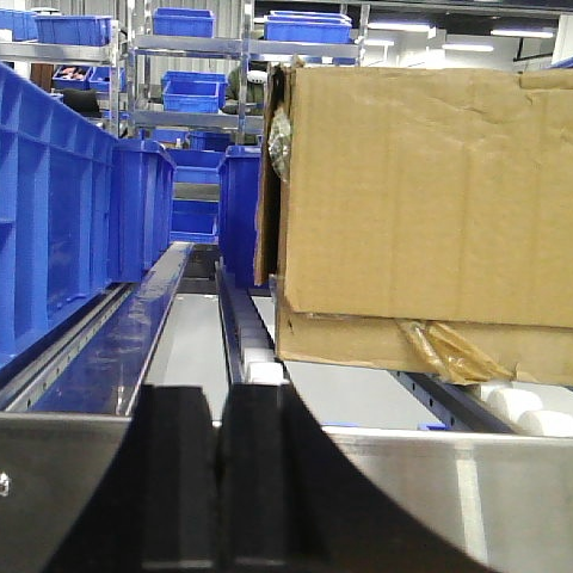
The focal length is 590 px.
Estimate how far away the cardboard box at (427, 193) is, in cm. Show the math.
Actual size ~ 19.1 cm
Edges: (426, 370), (428, 71)
Size in the image = sqrt((428 - 426)**2 + (370 - 71)**2) = 299 px
Distance from the camera = focal length * actual size / size in the image = 590 * 19.1 / 299 = 37.7 cm
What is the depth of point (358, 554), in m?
0.066
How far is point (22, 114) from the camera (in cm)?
34.3
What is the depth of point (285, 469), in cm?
8.9
